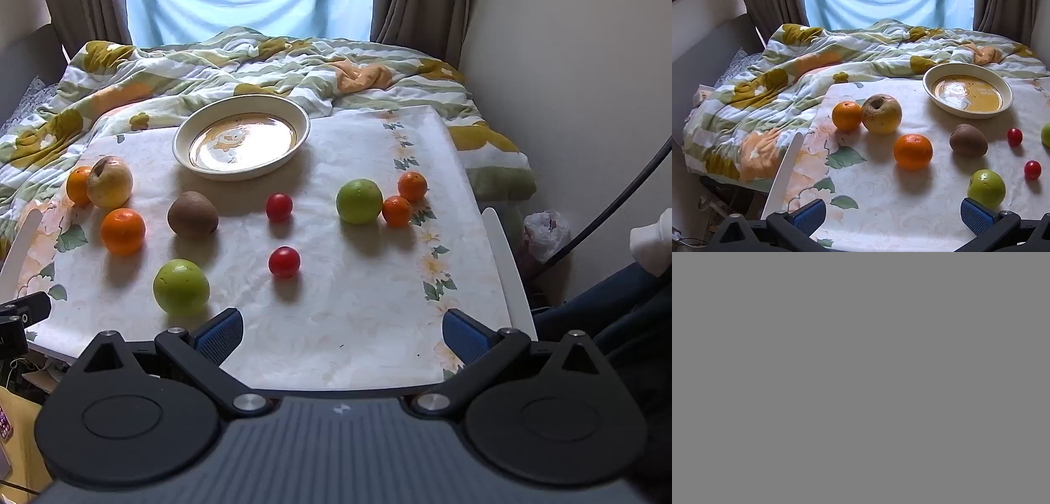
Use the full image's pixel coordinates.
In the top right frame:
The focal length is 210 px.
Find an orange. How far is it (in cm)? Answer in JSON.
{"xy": [846, 116], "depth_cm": 35.2}
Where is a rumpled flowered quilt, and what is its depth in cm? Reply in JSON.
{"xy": [780, 74], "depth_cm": 84.8}
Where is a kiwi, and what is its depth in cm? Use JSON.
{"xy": [969, 140], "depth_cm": 30.1}
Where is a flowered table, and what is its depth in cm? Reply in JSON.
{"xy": [892, 224], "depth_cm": 26.4}
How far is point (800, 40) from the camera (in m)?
0.925
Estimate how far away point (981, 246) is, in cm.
6.7
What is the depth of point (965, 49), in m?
0.864
